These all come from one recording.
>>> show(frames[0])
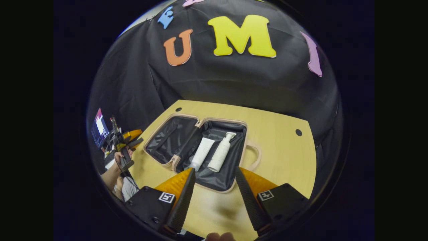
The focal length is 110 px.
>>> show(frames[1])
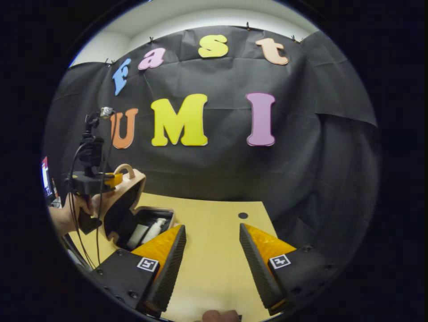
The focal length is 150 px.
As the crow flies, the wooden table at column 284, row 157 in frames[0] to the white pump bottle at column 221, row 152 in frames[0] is 28.7 cm.
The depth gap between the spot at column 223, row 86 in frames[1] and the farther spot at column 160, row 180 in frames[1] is 18.9 cm.
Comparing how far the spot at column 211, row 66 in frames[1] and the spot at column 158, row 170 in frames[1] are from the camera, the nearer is the spot at column 211, row 66 in frames[1].
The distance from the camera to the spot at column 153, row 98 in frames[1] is 79.1 cm.
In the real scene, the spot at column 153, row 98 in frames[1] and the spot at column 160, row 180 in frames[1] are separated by 60.2 cm, point to point.
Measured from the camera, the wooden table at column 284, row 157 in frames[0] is 40.0 cm away.
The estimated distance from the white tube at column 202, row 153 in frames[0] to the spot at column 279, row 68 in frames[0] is 63.6 cm.
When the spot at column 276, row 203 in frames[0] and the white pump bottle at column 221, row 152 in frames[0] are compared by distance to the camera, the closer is the spot at column 276, row 203 in frames[0].
